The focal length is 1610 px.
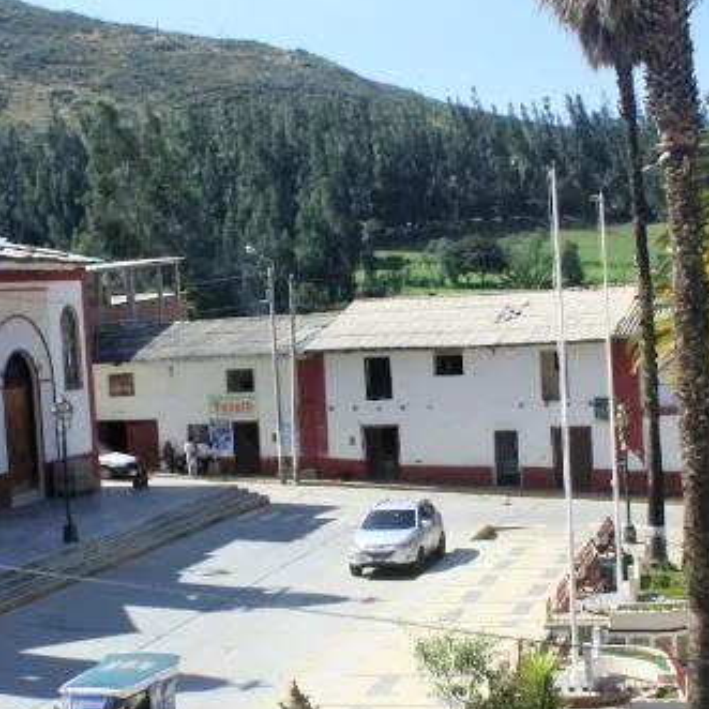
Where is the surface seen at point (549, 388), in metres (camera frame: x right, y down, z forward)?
(5.49, 0.98, 45.86)

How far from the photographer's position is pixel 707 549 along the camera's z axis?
17896 millimetres

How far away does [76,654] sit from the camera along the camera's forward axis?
26205 mm

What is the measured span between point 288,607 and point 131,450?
23665 millimetres

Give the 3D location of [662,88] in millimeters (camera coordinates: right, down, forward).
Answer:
(3424, -2948, 18350)

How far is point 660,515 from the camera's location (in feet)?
108

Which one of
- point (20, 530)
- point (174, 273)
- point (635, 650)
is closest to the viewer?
point (635, 650)

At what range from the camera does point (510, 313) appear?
155 ft

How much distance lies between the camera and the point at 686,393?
18350mm

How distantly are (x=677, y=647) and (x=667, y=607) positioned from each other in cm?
125

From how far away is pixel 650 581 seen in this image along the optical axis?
30.9m

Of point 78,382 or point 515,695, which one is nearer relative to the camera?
point 515,695

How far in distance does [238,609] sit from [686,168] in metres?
14.7

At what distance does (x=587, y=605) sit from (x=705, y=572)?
10266 mm

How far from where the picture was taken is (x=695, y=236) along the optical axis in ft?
59.5

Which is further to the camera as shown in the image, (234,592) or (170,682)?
(234,592)

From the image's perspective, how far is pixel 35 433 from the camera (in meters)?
42.4

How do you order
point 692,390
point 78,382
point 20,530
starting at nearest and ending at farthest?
point 692,390, point 20,530, point 78,382

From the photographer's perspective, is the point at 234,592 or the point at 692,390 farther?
the point at 234,592

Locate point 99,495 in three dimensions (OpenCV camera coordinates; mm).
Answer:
(-6818, 3778, 42734)

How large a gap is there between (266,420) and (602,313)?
1114 cm

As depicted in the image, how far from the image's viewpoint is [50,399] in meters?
42.8

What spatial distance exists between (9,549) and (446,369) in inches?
669
